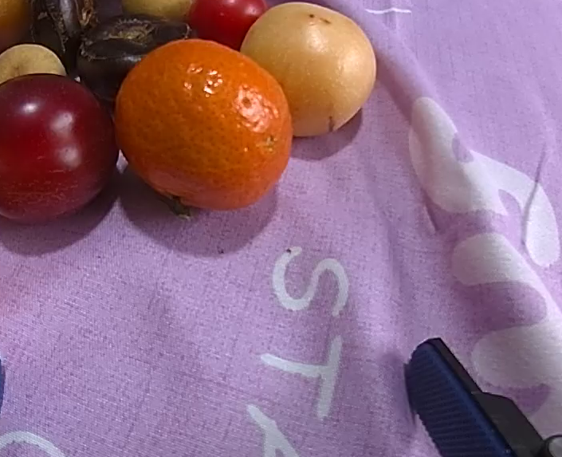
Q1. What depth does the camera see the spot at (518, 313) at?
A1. About 11.8 cm.

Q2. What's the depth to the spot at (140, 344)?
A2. I'd say 11.6 cm.

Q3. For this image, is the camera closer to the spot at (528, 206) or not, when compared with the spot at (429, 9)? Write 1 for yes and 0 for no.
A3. 1

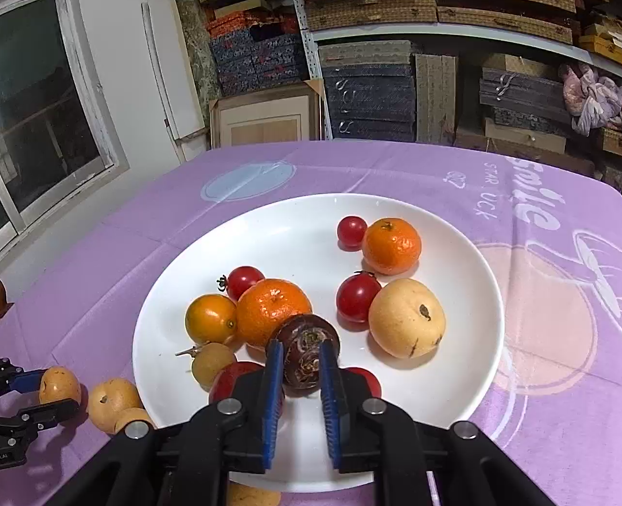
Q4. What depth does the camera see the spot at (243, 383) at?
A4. About 8.7 cm.

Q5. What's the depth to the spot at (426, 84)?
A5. I'd say 99.7 cm.

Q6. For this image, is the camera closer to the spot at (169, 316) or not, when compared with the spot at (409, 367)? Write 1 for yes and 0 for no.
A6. 0

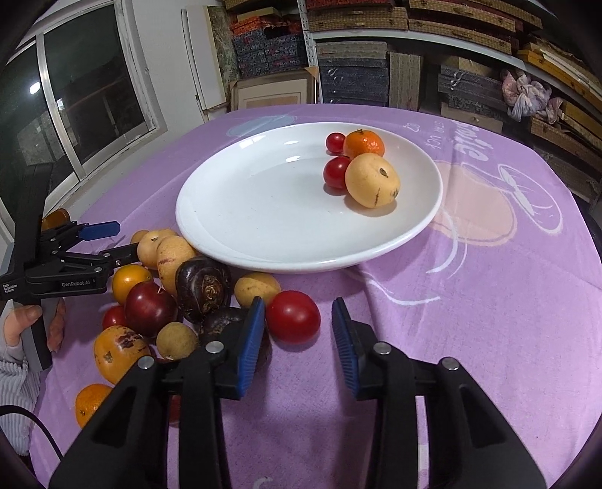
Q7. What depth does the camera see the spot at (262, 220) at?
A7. About 20.5 cm.

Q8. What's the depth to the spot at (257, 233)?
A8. I'd say 19.3 cm.

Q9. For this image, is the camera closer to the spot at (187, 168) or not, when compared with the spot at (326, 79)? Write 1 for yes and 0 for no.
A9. 1

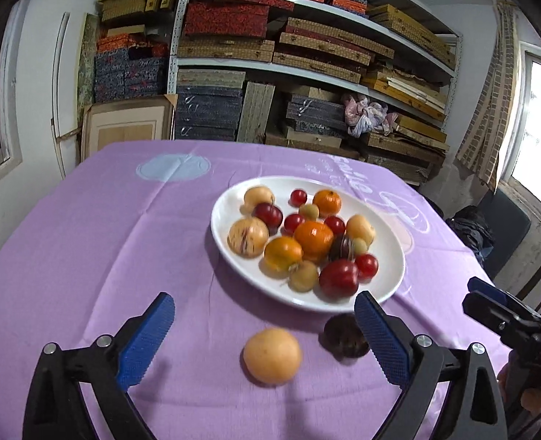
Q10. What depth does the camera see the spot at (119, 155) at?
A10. About 47.2 cm.

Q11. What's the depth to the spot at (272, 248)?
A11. I'd say 22.7 cm.

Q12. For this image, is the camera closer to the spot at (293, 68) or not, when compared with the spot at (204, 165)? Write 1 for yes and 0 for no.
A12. 0

